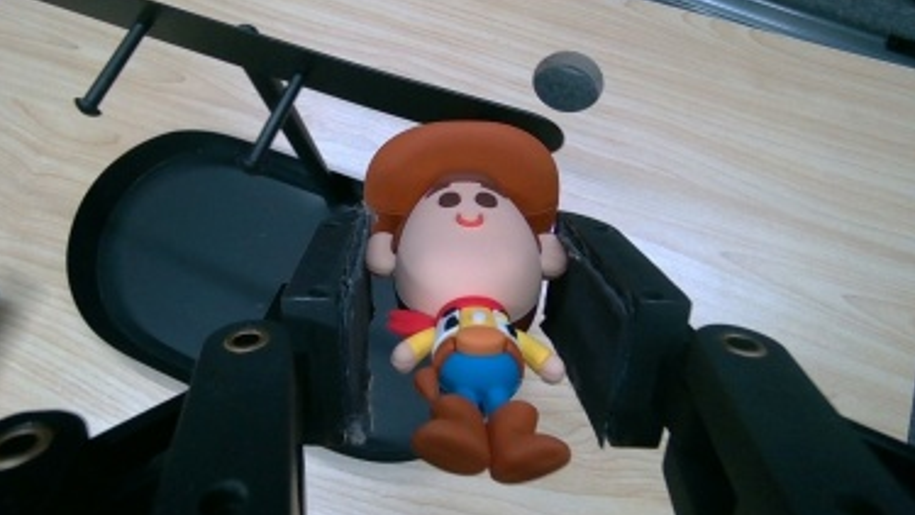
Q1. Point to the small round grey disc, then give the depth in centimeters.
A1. <567, 81>, 38.4 centimetres

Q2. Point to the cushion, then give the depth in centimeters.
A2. I can't spot any cushion.

